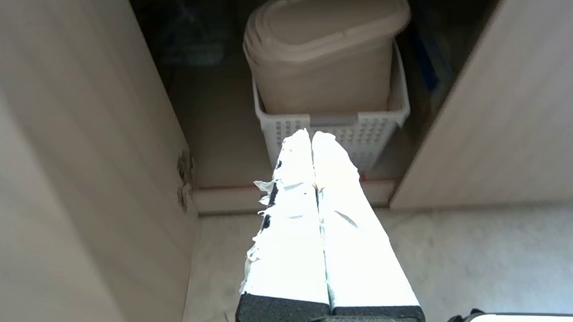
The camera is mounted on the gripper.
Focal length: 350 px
[request] please estimate depth for pixel <170, 129>
[reply] I'd estimate 594 millimetres.
[request] Pixel <236, 118>: more than 1200 millimetres from the lens or not?
[reply] no
[request] How do pixel <59, 60> and pixel <457, 214> compare, which is closer to the camera?
[reply] Pixel <59, 60> is closer.
[request] what's the real distance pixel <236, 118> to pixel <434, 207>
[reply] Roughly 489 millimetres in a straight line.
